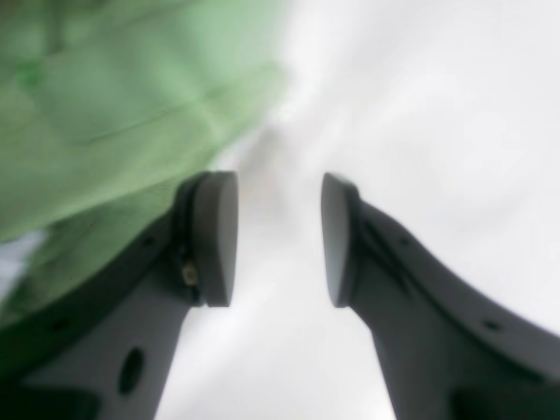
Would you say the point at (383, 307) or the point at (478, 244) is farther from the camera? The point at (478, 244).
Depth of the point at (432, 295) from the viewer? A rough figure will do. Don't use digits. Six centimetres.
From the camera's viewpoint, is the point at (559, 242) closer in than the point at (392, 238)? No.
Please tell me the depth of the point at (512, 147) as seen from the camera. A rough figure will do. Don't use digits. Eighteen centimetres.
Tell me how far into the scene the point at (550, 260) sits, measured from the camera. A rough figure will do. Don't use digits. Eighteen centimetres.
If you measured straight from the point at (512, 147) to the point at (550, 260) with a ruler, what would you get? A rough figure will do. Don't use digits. Seven centimetres.
